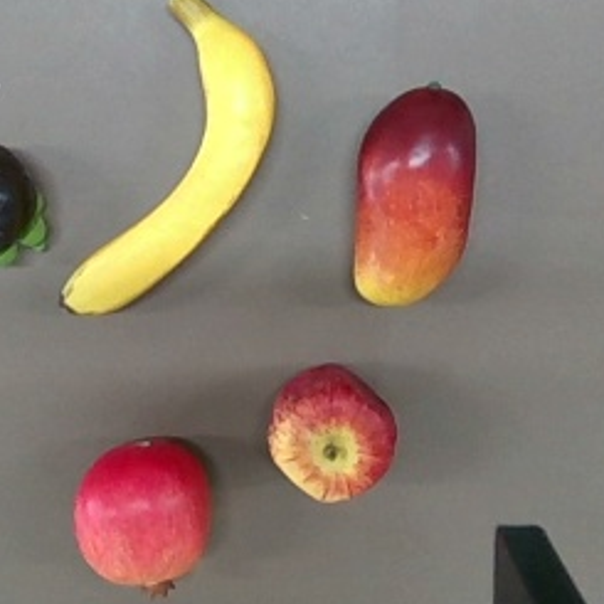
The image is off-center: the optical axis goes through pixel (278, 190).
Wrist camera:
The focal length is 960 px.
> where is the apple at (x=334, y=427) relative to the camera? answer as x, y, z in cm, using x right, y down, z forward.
[2.9, 12.6, 50.9]
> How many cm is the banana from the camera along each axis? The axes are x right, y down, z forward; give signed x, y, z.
[-6.8, 3.1, 52.2]
